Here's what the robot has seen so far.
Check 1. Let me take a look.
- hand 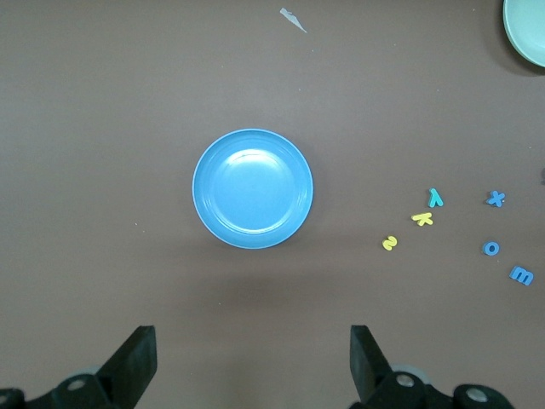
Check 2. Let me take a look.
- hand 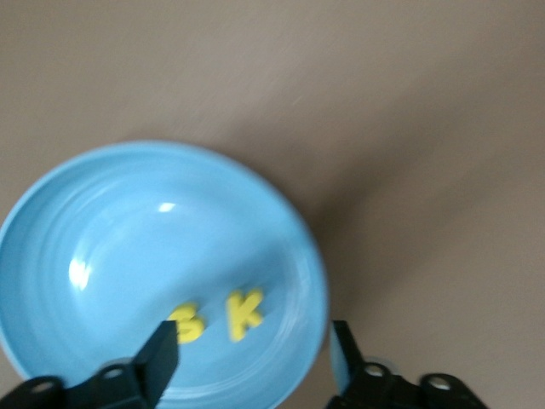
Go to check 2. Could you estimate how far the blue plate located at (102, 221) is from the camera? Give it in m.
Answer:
0.202
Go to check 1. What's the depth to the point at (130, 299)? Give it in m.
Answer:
0.583
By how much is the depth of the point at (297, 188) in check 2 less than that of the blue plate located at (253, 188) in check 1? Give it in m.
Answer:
0.353
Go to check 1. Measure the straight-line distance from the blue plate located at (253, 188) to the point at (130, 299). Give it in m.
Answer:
0.295
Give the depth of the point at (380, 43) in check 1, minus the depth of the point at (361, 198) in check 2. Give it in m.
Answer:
0.330
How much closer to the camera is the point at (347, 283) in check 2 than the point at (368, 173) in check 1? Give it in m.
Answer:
0.344
